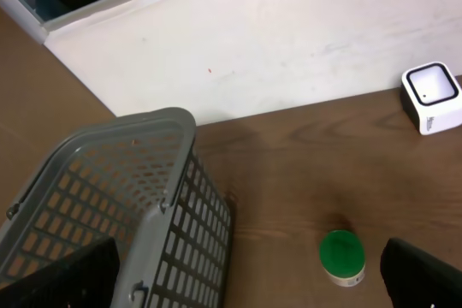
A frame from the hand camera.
How much space is there between your fingertips and the green-lidded jar?
a: 36.4 centimetres b: 52.9 centimetres

a

